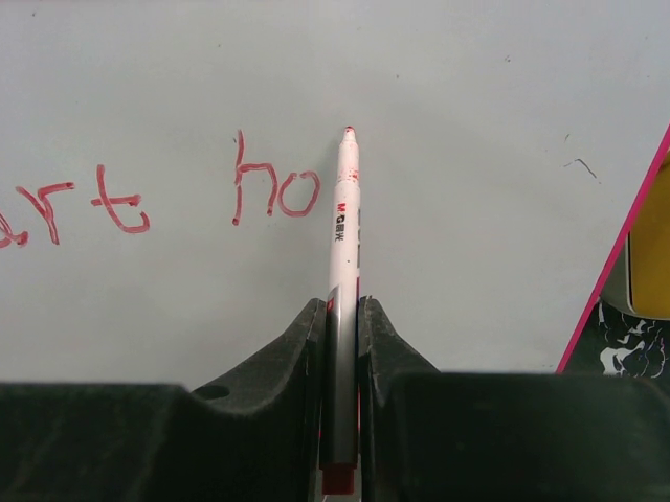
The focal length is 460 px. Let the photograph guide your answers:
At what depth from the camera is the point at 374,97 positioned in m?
0.185

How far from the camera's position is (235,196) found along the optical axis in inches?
8.06

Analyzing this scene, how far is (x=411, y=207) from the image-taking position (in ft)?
0.723

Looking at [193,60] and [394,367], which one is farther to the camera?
[193,60]

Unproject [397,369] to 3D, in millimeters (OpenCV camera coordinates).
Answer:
(12, 23, 86)

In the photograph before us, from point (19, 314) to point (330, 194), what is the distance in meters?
0.162

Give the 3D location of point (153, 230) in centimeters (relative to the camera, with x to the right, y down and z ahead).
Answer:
(-8.1, -0.9, 21.1)

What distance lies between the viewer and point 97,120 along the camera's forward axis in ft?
0.583

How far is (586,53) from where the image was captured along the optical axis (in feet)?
0.606

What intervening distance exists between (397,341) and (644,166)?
0.201 metres

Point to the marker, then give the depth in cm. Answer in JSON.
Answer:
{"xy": [347, 226], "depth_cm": 15.6}

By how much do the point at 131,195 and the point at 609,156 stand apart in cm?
22.6

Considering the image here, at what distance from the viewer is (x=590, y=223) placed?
244 mm

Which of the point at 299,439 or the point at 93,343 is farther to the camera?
the point at 93,343

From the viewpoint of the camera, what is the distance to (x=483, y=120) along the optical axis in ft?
0.647

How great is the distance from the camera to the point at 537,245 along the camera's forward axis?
0.248 meters

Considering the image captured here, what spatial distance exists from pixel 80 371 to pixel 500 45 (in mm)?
267

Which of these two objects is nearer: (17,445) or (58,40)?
(17,445)
